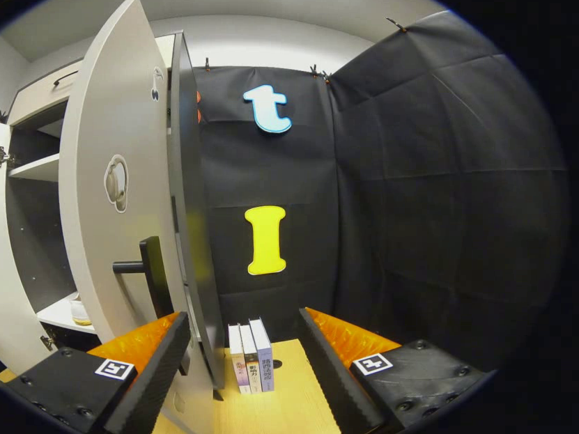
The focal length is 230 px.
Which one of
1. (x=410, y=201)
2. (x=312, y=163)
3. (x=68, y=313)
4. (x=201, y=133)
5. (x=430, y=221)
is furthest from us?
(x=312, y=163)

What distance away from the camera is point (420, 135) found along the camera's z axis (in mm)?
609

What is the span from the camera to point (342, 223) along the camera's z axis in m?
1.03

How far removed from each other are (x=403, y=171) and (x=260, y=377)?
863 mm

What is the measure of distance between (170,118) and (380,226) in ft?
2.64

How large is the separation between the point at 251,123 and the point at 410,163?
0.67 meters

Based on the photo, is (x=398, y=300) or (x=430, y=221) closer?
(x=430, y=221)

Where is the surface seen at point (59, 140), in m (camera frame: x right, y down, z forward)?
(-0.752, -0.306, 0.403)

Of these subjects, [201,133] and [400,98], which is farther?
[201,133]

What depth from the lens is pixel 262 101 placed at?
0.89 metres

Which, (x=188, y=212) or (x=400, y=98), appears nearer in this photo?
(x=188, y=212)

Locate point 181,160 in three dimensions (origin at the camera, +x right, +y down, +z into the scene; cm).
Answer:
(-17.6, -10.8, 32.8)

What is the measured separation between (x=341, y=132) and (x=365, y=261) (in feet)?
2.19

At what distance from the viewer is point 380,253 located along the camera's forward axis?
842mm

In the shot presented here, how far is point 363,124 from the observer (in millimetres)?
849

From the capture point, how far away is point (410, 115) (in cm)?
62.1

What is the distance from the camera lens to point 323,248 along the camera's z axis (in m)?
1.04

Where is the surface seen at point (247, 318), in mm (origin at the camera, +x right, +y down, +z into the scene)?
(-171, 534, 931)

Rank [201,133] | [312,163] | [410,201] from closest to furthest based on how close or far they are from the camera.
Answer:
[410,201] < [201,133] < [312,163]

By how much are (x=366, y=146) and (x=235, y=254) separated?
74.9 centimetres

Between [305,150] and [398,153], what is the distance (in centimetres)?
42.7

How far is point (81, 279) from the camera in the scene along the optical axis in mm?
85

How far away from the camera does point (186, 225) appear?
335 mm
